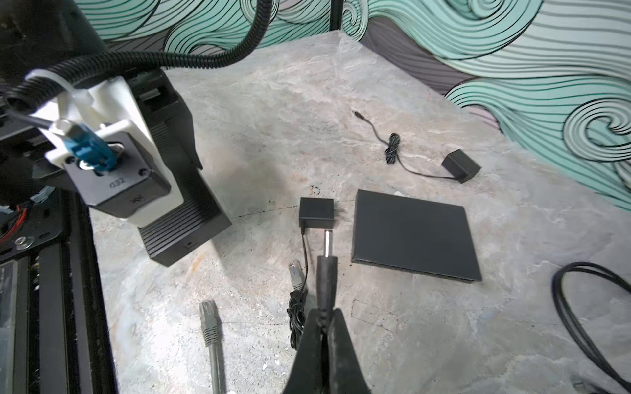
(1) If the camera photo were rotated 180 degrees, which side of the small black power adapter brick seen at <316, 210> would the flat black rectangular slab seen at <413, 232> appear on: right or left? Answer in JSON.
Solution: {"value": "left"}
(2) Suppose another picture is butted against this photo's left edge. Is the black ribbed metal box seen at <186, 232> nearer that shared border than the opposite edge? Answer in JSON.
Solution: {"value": "yes"}
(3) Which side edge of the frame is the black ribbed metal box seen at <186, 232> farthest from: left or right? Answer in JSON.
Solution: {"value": "right"}
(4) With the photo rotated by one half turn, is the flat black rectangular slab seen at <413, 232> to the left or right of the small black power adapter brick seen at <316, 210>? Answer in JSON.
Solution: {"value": "left"}
